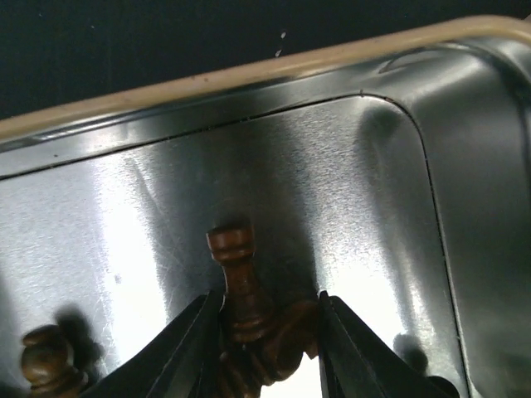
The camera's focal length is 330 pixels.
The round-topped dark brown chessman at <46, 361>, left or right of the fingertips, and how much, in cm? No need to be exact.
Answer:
left 7 cm
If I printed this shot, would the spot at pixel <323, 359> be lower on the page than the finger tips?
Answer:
yes
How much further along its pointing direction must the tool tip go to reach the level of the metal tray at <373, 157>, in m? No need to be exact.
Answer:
0.03 m
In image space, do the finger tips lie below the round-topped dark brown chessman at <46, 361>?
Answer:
no
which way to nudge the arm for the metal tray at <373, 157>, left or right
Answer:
right
